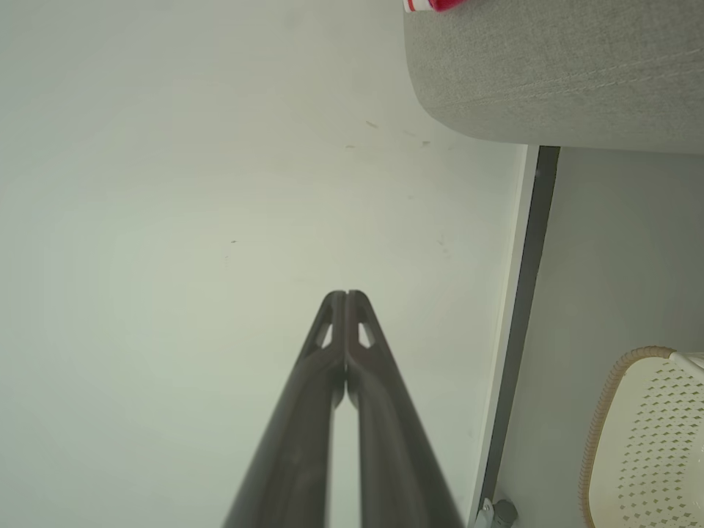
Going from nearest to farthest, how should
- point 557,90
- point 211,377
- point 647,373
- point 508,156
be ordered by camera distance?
point 557,90 < point 647,373 < point 508,156 < point 211,377

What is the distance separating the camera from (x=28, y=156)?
54.5 centimetres

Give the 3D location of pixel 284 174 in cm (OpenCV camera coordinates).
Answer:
(-11.3, -14.6, 60.4)

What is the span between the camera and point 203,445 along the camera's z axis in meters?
0.78

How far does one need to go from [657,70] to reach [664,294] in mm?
452

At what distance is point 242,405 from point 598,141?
765 millimetres

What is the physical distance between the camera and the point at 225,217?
61.8 centimetres

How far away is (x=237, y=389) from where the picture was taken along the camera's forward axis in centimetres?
74.3

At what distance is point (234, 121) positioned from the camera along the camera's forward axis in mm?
567

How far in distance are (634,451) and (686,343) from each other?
0.16m

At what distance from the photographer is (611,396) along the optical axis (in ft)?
1.26

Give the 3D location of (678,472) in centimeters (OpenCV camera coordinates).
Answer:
(42.9, 27.2, 42.0)

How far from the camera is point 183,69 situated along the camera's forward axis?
1.752 ft

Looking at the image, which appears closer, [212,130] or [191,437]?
[212,130]

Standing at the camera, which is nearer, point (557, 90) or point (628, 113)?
point (628, 113)

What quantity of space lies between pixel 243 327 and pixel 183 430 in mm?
300

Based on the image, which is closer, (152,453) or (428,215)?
(428,215)

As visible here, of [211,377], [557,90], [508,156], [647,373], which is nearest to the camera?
[557,90]

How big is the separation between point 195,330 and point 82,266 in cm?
21.5

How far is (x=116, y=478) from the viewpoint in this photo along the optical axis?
0.79 meters

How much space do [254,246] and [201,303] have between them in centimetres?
15.3

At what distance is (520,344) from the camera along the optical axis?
78.0 centimetres

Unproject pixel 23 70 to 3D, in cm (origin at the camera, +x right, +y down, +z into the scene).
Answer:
(-46.3, -27.3, 50.5)
